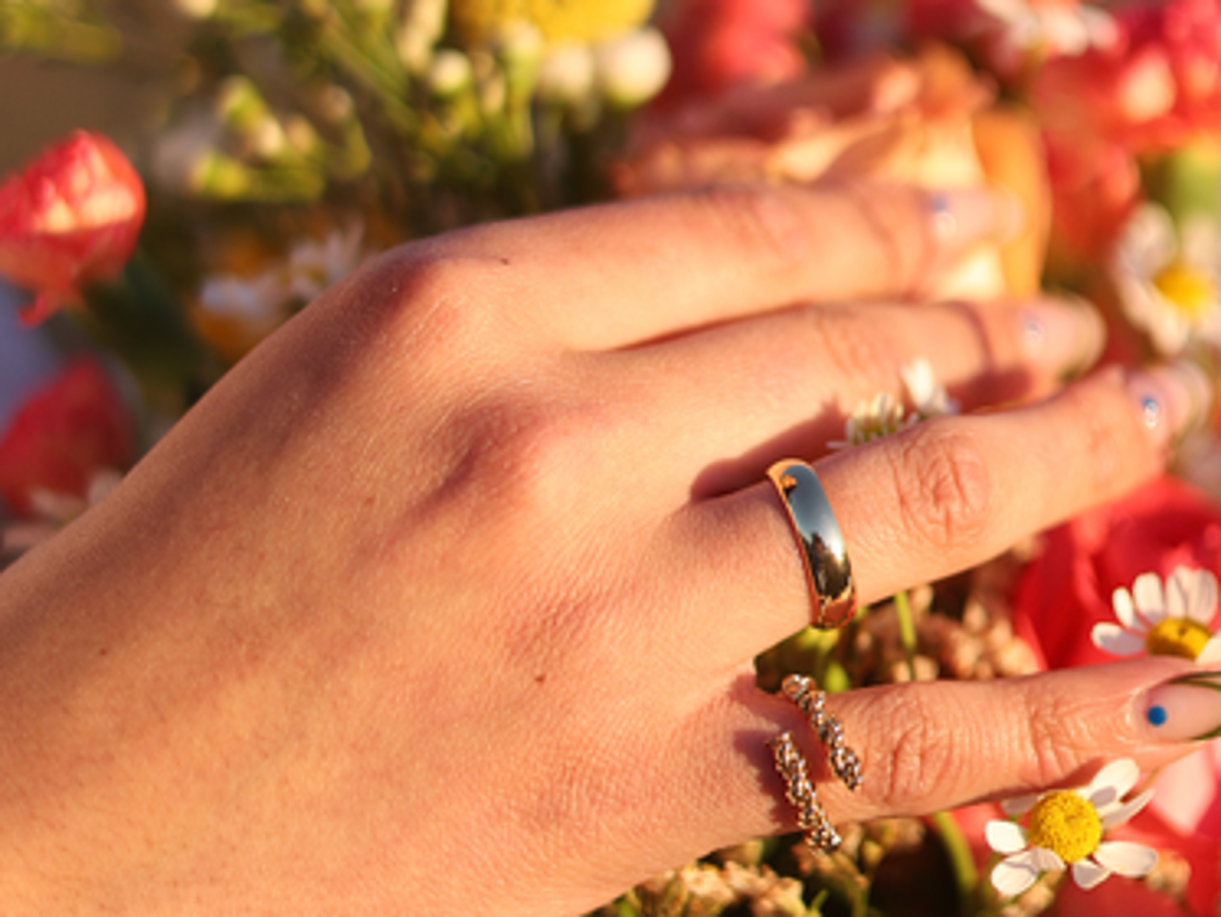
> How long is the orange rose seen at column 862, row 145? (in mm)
57 mm
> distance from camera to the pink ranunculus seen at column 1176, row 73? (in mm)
344 mm
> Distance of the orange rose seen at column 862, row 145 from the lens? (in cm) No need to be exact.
34 cm
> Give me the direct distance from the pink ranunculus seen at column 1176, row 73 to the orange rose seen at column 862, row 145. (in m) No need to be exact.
0.04 m
